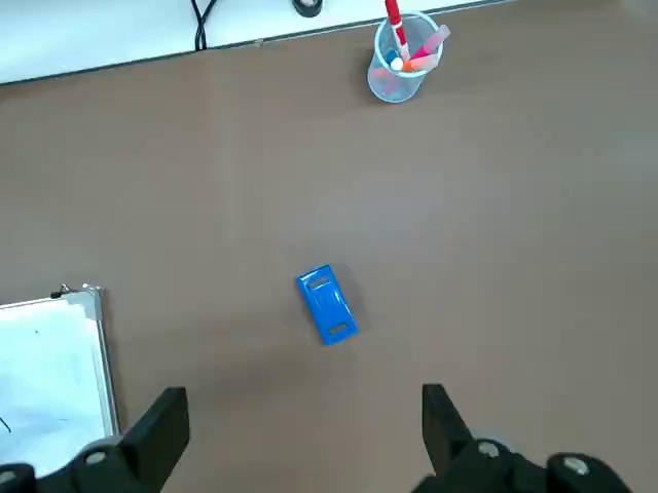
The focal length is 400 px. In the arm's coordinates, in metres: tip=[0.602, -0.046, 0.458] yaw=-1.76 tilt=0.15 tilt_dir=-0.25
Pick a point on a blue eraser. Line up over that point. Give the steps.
Blue eraser: at (319, 285)
Spot straight below the gripper: (323, 297)
Error right in the image ≈ -0.005 m
Error up in the image ≈ 0.018 m
Image right, in the arm's axes = (cos(yaw), sin(yaw)) = (cos(-1.76), sin(-1.76)) = (-0.188, -0.982)
Image up, in the arm's axes = (-sin(yaw), cos(yaw)) = (0.982, -0.188)
Move = error right × image right + error up × image up = -0.005 × (-0.188, -0.982) + 0.018 × (0.982, -0.188) = (0.019, 0.002) m
New position = tip + move = (0.602, -0.046) + (0.019, 0.002) = (0.621, -0.044) m
Distance to move = √(0.019² + 0.002²) = 0.019 m
Lined up before the move (within 0.02 m)? 0.019 < 0.02, so yes
